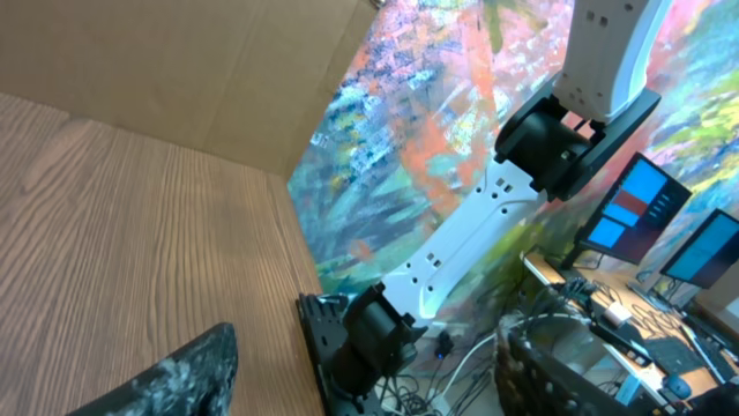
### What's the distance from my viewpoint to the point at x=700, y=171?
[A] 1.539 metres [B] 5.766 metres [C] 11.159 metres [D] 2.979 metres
[A]

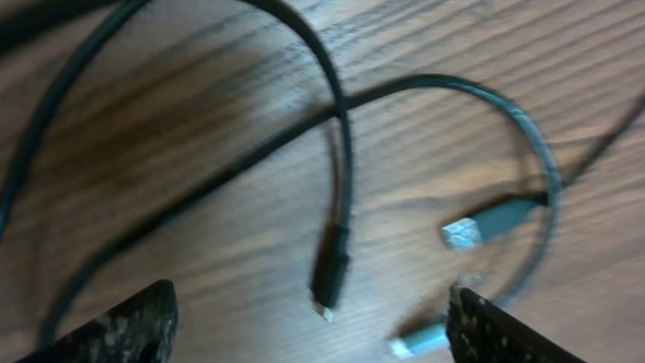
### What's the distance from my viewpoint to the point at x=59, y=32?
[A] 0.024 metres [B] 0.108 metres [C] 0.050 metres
[B]

